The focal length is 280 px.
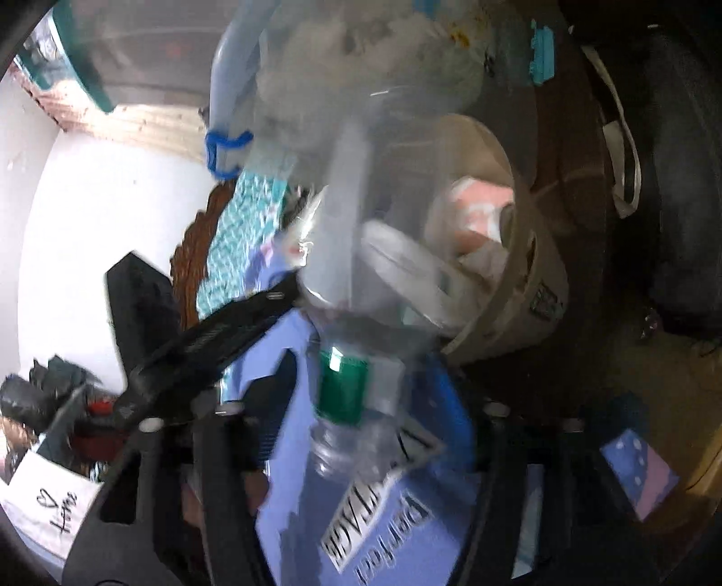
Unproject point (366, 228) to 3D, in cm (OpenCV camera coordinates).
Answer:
(0.3, -2.8, 12.2)

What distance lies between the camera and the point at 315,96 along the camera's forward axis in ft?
0.682

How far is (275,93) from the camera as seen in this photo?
0.201 meters

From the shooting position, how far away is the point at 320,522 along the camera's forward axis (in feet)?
0.580

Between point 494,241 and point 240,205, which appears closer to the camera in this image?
point 494,241

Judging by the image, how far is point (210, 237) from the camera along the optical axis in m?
2.174

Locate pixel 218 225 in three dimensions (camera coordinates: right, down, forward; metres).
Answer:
(-1.180, -0.553, 2.070)

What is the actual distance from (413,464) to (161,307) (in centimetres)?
17.9

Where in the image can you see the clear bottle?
[357,289]

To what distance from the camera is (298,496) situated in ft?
0.723

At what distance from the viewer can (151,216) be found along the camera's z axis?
1.942m

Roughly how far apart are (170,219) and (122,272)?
8.304 ft

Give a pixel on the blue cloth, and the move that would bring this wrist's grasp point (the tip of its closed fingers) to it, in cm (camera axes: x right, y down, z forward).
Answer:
(289, 451), offset (-7.8, 13.7, 13.1)

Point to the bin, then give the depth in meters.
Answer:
(533,289), 0.144 meters

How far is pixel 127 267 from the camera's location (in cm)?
14.0

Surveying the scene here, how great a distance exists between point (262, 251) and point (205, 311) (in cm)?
175.5

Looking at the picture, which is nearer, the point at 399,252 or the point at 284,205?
the point at 399,252

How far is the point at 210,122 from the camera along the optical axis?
0.729 ft

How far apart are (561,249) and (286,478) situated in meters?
0.413

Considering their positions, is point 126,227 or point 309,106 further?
point 126,227
